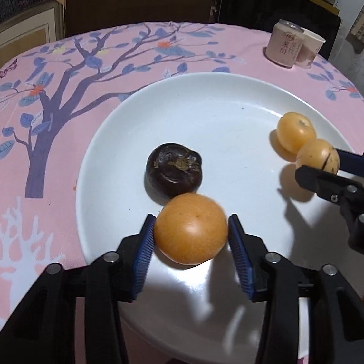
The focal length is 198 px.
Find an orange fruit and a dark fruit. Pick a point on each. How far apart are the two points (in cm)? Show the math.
Orange fruit: at (190, 233), depth ≈ 9.8 cm
Dark fruit: at (173, 170), depth ≈ 12.9 cm
Offset across the image ≈ 3.4 cm
Depth offset = 12.9 - 9.8 = 3.1 cm
Distance = √(offset across the image² + depth offset²) = √(3.4² + 3.1²) = 4.6 cm
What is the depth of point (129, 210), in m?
0.131
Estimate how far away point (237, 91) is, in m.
0.203
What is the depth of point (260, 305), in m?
0.107
